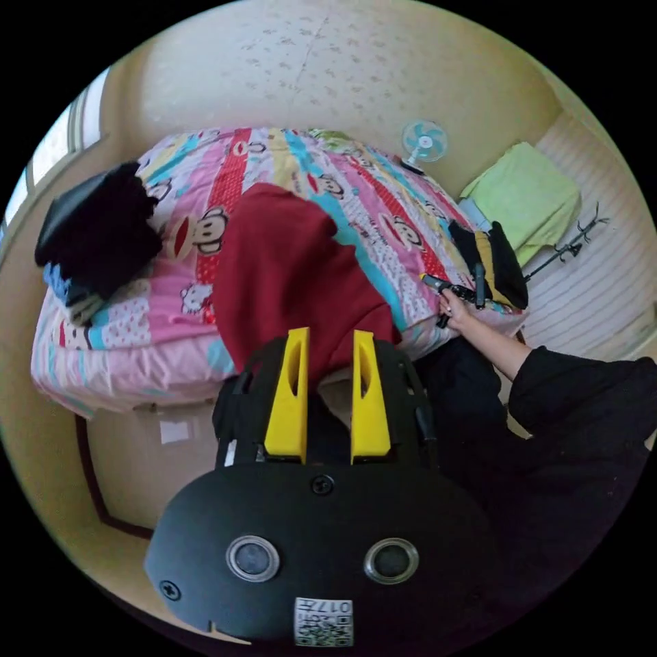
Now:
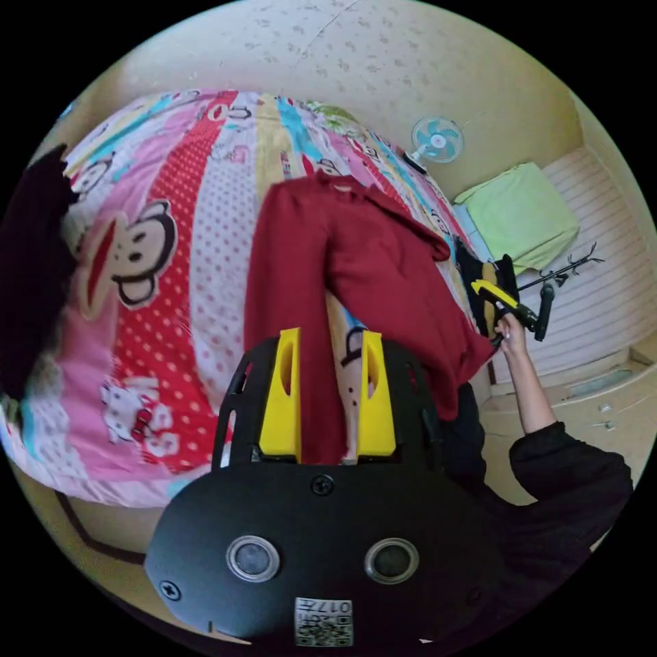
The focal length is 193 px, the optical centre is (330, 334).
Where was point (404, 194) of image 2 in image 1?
[396, 190]
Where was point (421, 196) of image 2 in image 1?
[414, 191]
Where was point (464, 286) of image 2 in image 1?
[460, 256]
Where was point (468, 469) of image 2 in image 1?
[481, 408]
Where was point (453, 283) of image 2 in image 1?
[446, 253]
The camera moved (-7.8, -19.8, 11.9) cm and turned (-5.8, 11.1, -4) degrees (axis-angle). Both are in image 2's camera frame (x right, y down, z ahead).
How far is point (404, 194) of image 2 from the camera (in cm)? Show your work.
Match in image 1: (396, 190)
Lens distortion: too large to triangulate
Depth ≈ 66.7 cm
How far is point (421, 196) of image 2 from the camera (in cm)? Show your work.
Match in image 1: (414, 191)
Lens distortion: too large to triangulate
Depth ≈ 78.5 cm
